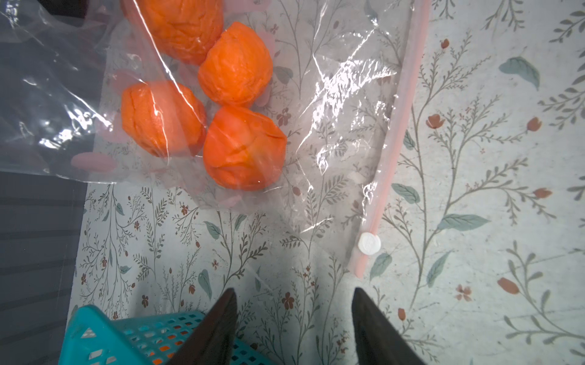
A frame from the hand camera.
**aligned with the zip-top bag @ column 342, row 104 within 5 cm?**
no

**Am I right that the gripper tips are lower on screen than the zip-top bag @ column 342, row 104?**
yes

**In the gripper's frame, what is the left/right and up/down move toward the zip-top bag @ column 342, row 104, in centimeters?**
4.9 to the right, then 6.1 up

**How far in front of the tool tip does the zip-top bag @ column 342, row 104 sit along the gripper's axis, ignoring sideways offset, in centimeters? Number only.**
14.9

